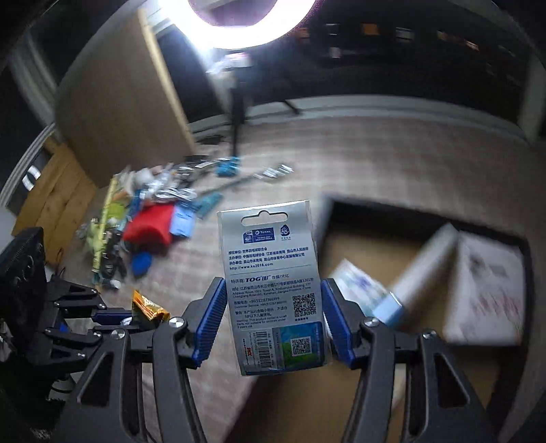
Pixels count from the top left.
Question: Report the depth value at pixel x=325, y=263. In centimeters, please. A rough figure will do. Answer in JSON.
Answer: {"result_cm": 24}

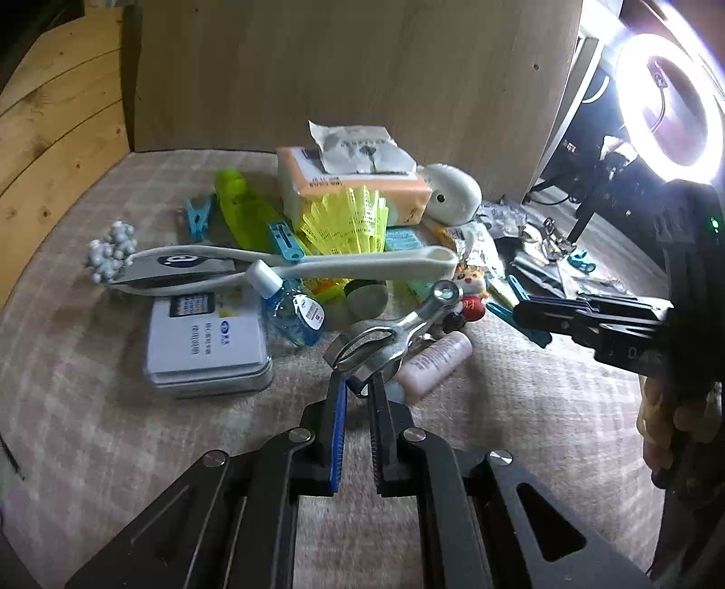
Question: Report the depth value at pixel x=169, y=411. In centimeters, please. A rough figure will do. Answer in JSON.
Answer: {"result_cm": 12}

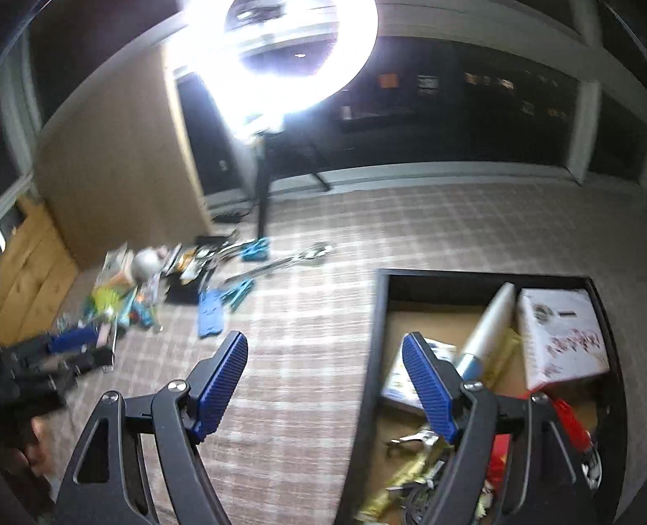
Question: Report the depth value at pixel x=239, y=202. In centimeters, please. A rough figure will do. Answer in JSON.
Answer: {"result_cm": 55}

